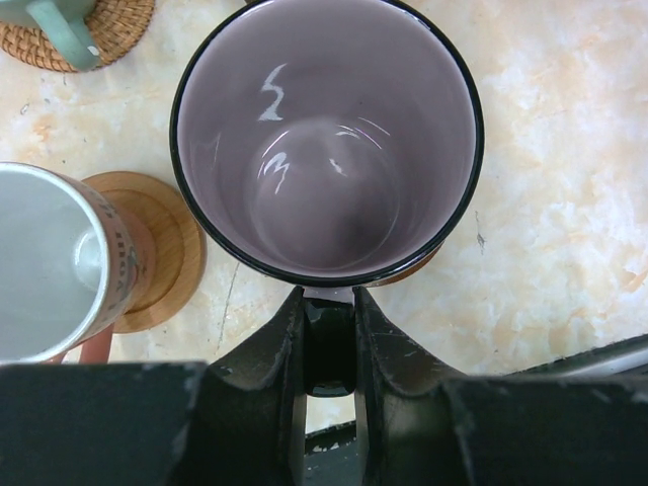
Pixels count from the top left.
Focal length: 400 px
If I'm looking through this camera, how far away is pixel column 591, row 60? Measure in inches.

Approximately 10.0 in.

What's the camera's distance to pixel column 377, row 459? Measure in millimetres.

The depth is 67 mm.

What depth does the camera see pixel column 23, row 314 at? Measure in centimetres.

Its depth is about 16.0 cm.

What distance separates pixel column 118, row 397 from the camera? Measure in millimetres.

About 33 mm from the camera.

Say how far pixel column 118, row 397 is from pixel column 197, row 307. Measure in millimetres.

The distance is about 203 mm.

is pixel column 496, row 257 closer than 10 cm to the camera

nope

